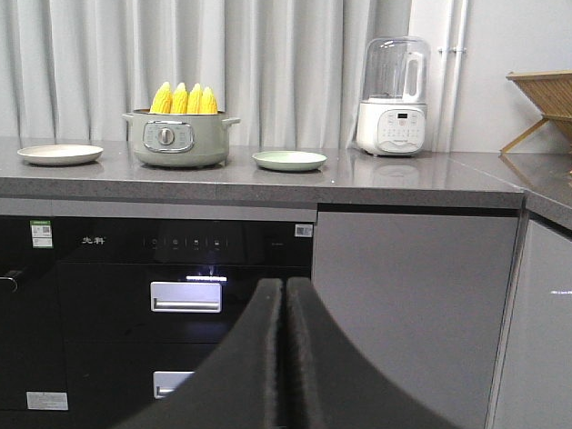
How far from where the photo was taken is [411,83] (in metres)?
1.40

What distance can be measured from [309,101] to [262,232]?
0.71 m

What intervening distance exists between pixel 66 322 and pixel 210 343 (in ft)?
1.12

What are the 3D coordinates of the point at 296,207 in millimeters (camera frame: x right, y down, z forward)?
(22, -15, 1011)

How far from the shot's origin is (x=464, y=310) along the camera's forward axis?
1.08 meters

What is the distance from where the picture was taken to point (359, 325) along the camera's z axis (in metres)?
1.10

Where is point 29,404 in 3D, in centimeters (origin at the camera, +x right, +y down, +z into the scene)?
(-64.1, 47.6, 114.6)

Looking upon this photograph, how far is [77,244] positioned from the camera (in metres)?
1.03

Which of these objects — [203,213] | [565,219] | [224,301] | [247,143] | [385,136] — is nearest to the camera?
[565,219]

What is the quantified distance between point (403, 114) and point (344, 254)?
55.8 cm

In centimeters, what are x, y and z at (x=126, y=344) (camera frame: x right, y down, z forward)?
(-38.5, 31.6, 110.6)

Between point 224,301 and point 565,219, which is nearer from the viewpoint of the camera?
point 565,219

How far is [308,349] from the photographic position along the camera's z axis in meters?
0.08

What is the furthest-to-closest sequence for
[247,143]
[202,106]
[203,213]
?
[247,143]
[202,106]
[203,213]

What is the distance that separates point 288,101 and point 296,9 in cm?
29.4

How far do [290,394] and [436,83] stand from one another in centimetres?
160.0

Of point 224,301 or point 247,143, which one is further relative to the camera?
point 247,143

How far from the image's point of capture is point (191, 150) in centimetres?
107.5

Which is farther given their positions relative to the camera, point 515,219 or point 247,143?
point 247,143

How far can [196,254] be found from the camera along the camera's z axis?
41.00 inches

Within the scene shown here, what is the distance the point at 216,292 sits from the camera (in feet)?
3.51

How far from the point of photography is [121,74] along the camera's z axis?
1539 mm

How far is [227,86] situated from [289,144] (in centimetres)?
29.1
